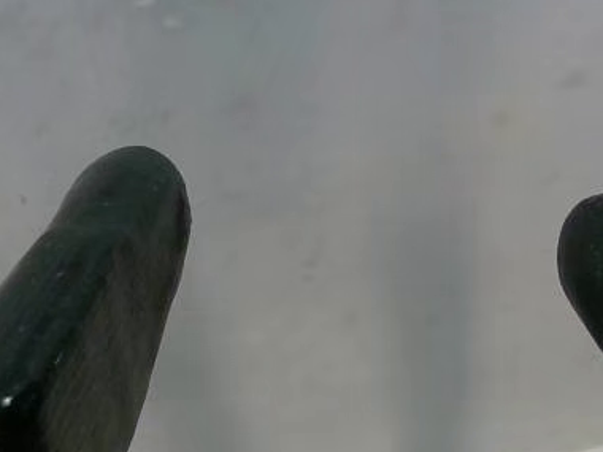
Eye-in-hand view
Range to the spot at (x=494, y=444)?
The distance from the camera to the spot at (x=494, y=444) is 889mm.

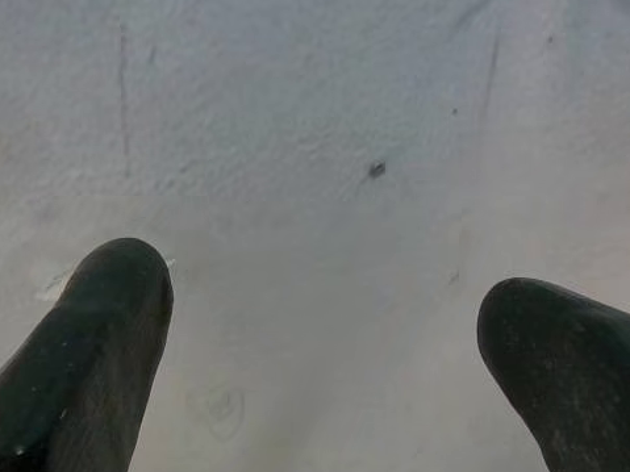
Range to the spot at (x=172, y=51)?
The distance from the camera to the spot at (x=172, y=51) is 201mm.

